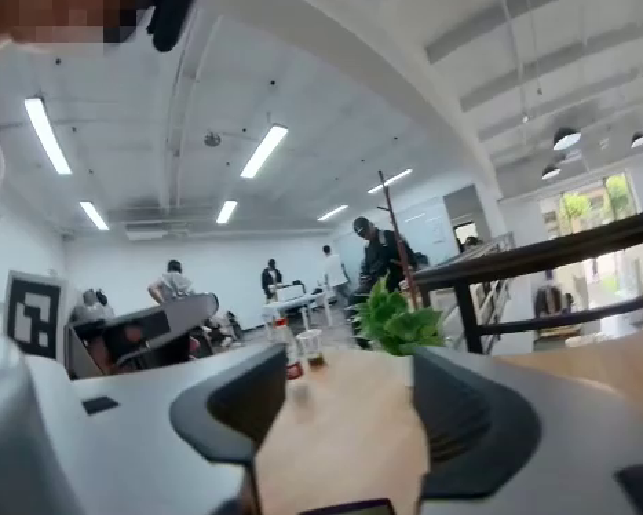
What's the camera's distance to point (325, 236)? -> 768.7 centimetres
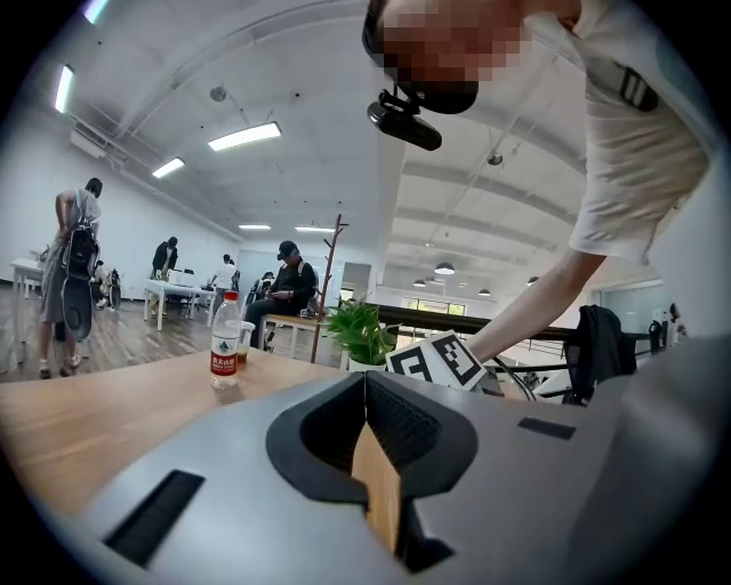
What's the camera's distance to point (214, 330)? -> 31.7 centimetres
